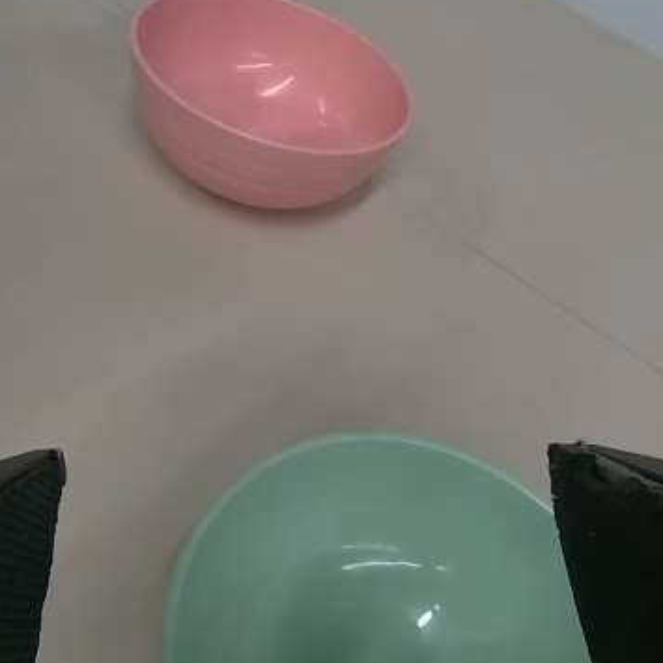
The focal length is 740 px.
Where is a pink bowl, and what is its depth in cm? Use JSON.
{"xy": [271, 103], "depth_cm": 37.2}
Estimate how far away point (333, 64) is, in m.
0.364
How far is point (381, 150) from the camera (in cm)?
31.7
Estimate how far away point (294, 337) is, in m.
0.309
